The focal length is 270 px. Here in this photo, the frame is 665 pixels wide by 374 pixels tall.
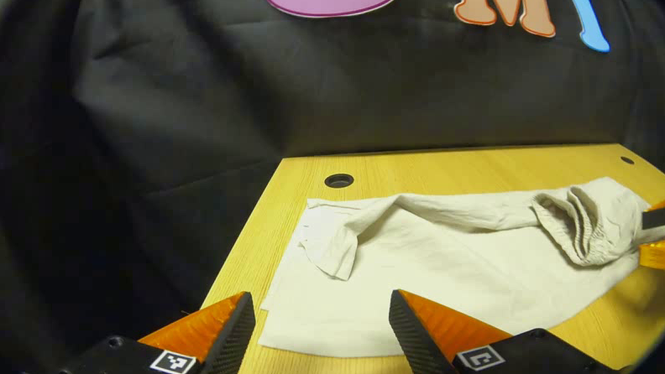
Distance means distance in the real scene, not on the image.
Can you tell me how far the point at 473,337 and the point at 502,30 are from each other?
61.7 cm

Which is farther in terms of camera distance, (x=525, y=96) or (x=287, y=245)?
(x=525, y=96)

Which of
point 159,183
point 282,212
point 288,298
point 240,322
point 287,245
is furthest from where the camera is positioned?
point 159,183

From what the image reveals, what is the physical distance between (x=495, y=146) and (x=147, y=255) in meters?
0.91

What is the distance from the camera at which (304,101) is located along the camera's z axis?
0.50 m

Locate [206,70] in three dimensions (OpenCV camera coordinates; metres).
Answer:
(-0.241, -0.256, 0.431)

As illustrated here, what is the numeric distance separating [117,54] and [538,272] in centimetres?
77.4

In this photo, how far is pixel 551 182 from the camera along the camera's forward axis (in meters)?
0.39

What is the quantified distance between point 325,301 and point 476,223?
0.20m

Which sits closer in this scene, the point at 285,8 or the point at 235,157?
the point at 285,8

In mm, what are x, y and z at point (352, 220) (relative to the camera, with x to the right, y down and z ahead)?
(21, 40, 283)

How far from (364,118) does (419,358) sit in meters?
0.50

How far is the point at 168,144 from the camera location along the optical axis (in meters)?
0.48

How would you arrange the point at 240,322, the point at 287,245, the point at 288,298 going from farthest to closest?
the point at 287,245, the point at 288,298, the point at 240,322

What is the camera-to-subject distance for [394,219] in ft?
0.96

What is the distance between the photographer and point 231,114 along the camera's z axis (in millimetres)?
496

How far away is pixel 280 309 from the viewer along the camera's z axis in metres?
0.22

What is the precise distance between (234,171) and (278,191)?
150 mm

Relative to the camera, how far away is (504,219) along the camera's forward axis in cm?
29.1

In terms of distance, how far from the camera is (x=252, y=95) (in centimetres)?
48.4

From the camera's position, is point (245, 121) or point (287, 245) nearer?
point (287, 245)

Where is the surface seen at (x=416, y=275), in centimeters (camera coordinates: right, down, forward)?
(8.3, 9.9, 24.4)

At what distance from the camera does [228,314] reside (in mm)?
110
